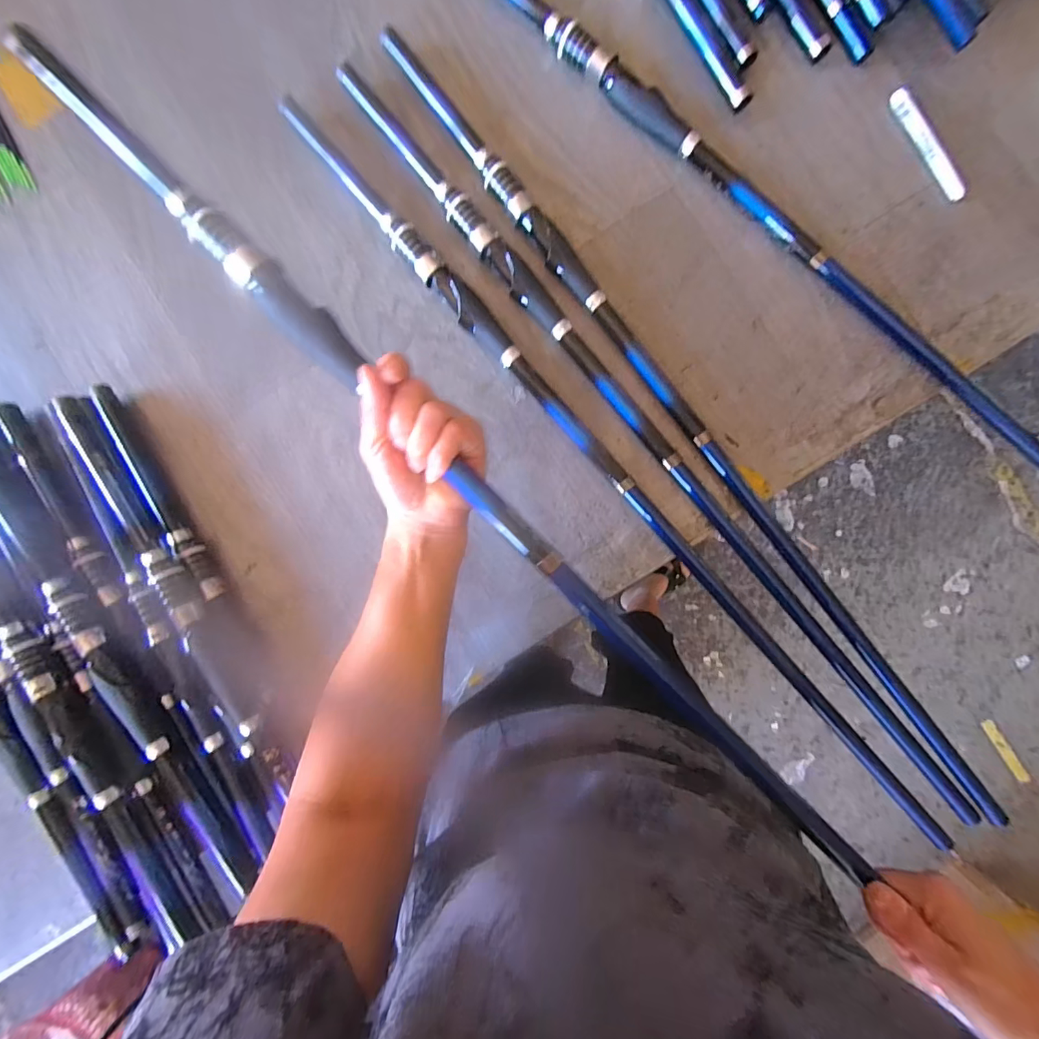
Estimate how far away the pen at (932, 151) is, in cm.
46.3
